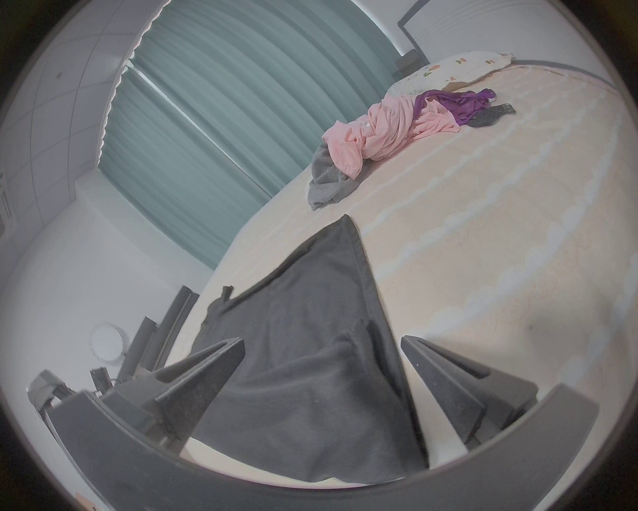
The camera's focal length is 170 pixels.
| deeper of pixel <420, 159> and pixel <335, 205> | pixel <335, 205> |
| deeper of pixel <304, 131> and pixel <330, 339> | pixel <304, 131> |
| deeper of pixel <308, 386> and pixel <414, 149> | pixel <414, 149> |
| Distance (pixel <304, 131>, pixel <335, 205>) (cm) | 128.5 |
| pixel <308, 386>–pixel <420, 159> distance (cm) | 34.6 |
